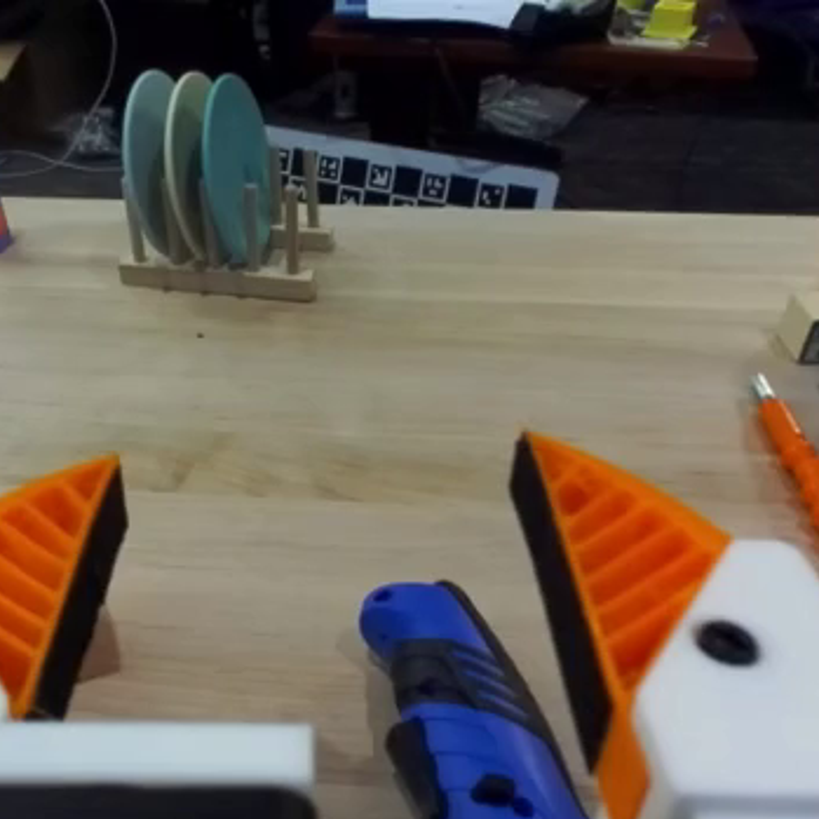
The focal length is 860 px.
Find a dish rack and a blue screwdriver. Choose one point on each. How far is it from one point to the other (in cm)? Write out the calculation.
Dish rack: pixel (214, 200), depth ≈ 50.6 cm
Blue screwdriver: pixel (479, 728), depth ≈ 27.1 cm
Difference in the image plane ≈ 24.9 cm
Depth difference = 50.6 − 27.1 = 23.5 cm
Distance = √(difference in the image plane² + depth difference²) = √(24.9² + 23.5²) = 34.2 cm
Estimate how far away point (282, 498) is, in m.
0.406
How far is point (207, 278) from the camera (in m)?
0.544
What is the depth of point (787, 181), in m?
2.077
